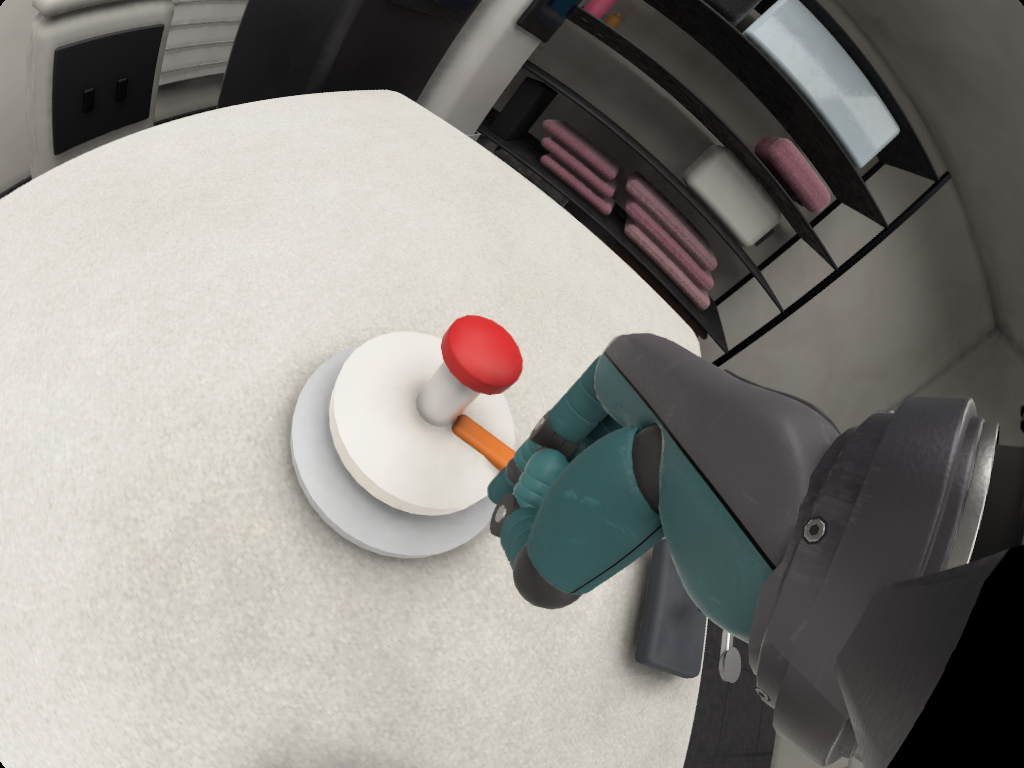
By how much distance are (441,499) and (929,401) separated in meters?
0.203

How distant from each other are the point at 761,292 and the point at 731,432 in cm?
272.3

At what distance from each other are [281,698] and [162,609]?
0.082 m

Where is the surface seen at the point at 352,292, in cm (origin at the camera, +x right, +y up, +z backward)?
(-14.3, 8.2, -31.7)

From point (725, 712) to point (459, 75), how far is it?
3066 millimetres

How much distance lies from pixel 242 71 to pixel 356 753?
1.289 metres

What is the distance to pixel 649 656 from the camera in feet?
0.817

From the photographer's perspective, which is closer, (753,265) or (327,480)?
(327,480)

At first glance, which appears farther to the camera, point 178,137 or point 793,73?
point 793,73

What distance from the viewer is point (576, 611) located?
274 mm

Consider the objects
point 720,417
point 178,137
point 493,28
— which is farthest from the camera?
point 493,28

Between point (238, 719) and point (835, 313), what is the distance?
313.4 cm

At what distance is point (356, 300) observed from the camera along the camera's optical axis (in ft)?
1.035

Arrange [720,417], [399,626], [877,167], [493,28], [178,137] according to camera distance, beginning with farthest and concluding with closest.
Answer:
[877,167] > [493,28] > [178,137] > [399,626] > [720,417]

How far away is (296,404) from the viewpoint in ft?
0.711

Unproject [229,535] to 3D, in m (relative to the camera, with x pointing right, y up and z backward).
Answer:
(-0.165, -0.088, -0.169)

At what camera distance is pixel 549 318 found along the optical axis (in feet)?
1.559

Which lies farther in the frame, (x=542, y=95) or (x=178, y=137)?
(x=542, y=95)

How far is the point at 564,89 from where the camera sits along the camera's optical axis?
136.3 centimetres

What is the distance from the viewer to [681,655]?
26.2 cm

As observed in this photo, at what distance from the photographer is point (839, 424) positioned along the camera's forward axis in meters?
2.447

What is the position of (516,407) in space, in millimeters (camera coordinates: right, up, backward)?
(4, -22, -360)

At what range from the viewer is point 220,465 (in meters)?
0.185
